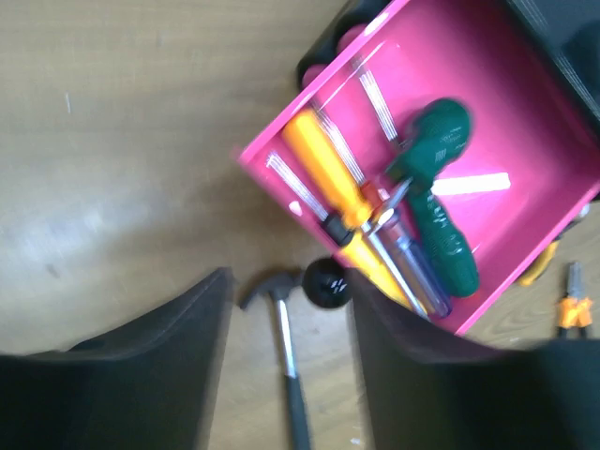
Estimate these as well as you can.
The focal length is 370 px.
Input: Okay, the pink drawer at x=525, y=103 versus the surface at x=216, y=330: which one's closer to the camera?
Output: the surface at x=216, y=330
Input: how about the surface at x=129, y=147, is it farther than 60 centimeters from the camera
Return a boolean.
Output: false
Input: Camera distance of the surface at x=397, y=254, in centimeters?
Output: 21.7 centimeters
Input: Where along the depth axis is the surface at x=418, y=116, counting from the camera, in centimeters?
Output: 20.1 centimeters
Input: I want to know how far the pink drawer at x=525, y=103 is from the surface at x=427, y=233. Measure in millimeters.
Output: 107 millimeters
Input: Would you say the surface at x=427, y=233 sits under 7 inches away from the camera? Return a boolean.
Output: false
